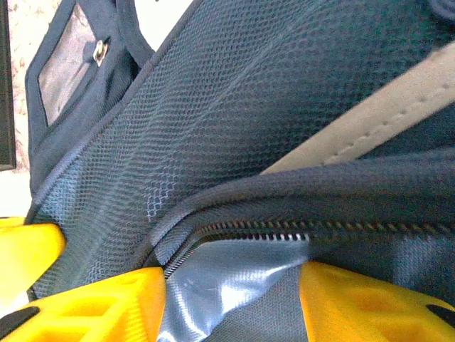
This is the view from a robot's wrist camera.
(1) How does the arm need to move the fingertips, in the gripper frame, to reach the backpack at x=284, y=92? Roughly is fine. Tell me briefly.
Solution: About 1cm to the right, 6cm up and 1cm forward.
(2) What horizontal-and-vertical displacement aligns the gripper with the open zip at x=284, y=229? Roughly is fine. Tell me briefly.
Solution: 1cm to the right and 3cm up, then it's aligned.
